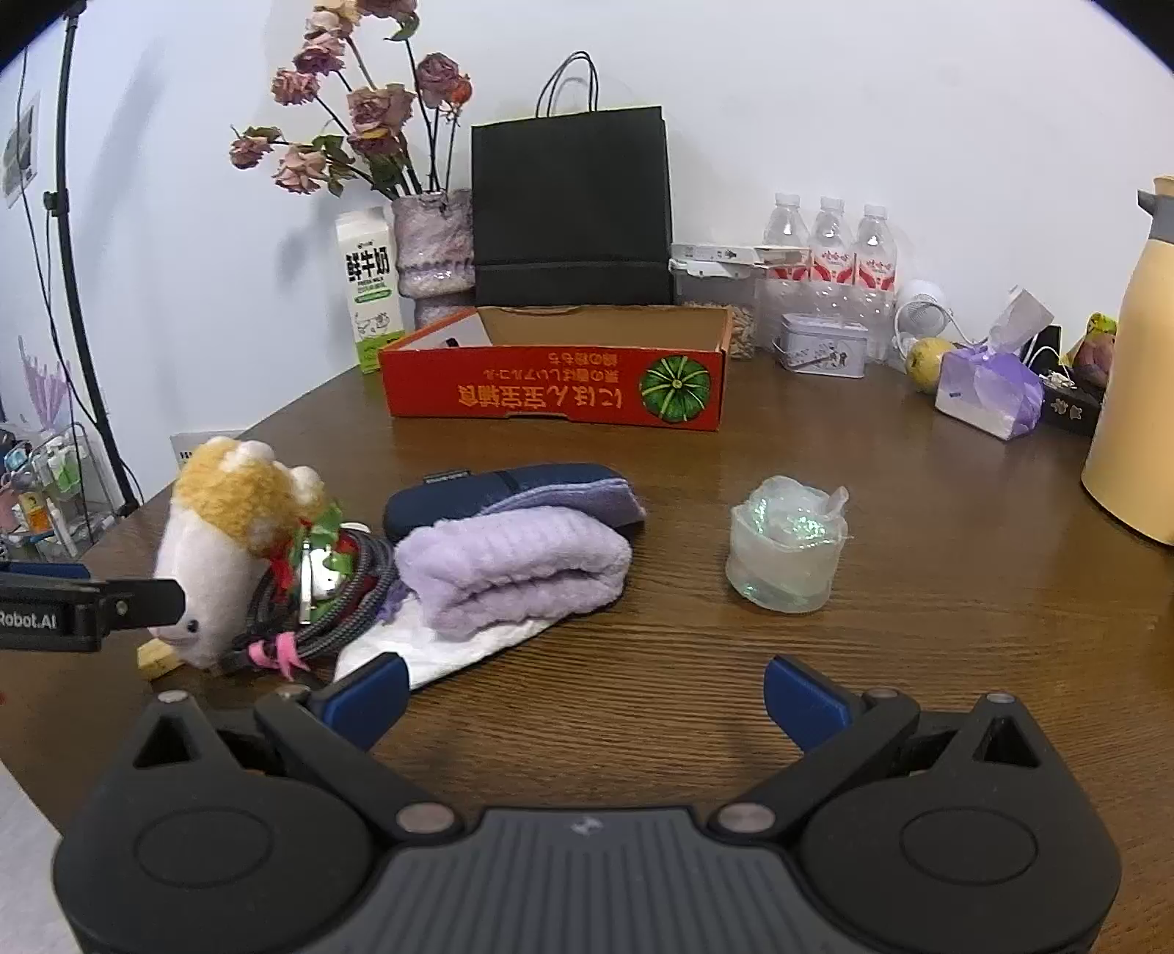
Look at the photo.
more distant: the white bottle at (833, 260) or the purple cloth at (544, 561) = The white bottle
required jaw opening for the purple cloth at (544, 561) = 0.048 meters
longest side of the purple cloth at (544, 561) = 0.099 meters
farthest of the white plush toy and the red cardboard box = The red cardboard box
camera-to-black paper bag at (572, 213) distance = 0.587 meters
